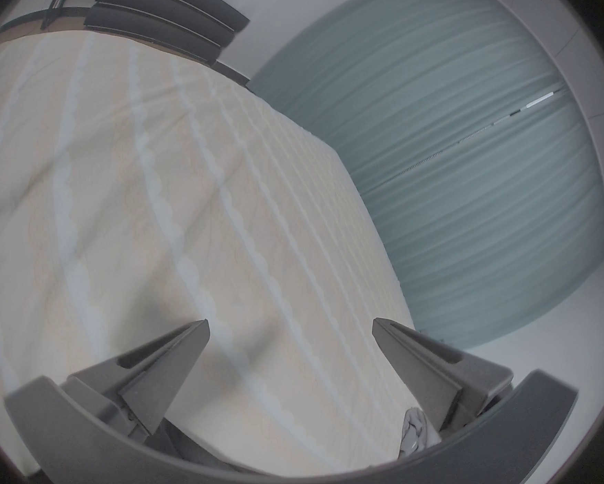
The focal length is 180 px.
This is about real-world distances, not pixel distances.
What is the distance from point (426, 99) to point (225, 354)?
171.1 centimetres

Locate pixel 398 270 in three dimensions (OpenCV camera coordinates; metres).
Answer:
(0.769, 0.228, 1.330)

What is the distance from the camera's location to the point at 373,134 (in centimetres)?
117.9

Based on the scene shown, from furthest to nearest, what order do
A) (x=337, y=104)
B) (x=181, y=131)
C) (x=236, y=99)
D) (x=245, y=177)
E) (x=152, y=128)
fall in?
1. (x=337, y=104)
2. (x=236, y=99)
3. (x=245, y=177)
4. (x=181, y=131)
5. (x=152, y=128)

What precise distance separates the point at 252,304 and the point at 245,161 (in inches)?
7.92

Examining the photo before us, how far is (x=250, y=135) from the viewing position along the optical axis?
28.6 centimetres

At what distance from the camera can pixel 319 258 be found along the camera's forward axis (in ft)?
1.017

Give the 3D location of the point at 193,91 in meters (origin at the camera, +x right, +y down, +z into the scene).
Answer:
(-0.173, -0.244, 0.202)

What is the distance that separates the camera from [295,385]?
165mm

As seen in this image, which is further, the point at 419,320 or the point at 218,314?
the point at 419,320

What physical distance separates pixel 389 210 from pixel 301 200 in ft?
3.719

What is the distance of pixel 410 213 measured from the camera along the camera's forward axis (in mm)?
1196

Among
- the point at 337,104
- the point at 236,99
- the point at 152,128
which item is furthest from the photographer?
the point at 337,104

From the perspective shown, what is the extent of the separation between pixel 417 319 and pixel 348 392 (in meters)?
1.530

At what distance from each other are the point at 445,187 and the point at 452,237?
36.7 centimetres

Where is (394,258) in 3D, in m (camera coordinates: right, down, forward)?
(0.728, 0.135, 1.322)

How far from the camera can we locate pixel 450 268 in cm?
114.7

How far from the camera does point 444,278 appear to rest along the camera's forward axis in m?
1.183

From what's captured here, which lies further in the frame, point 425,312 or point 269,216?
point 425,312

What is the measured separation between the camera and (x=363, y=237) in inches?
26.42

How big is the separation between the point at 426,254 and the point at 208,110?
150.8 cm

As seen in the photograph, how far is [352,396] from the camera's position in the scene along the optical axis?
232 mm
